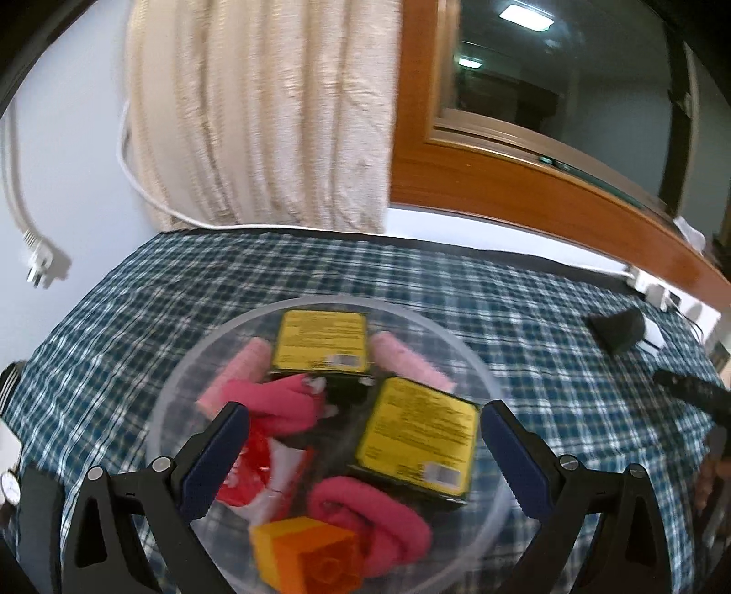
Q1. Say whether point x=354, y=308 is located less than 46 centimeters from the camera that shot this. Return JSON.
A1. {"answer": true}

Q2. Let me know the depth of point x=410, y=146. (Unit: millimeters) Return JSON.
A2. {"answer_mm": 335}

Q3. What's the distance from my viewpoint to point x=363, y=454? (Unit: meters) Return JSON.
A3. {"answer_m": 0.125}

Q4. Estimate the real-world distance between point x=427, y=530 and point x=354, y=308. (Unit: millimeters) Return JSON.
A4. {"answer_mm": 170}

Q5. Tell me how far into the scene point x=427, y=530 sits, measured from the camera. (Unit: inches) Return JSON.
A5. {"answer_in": 4.2}

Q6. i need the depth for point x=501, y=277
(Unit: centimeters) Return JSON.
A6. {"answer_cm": 35.5}

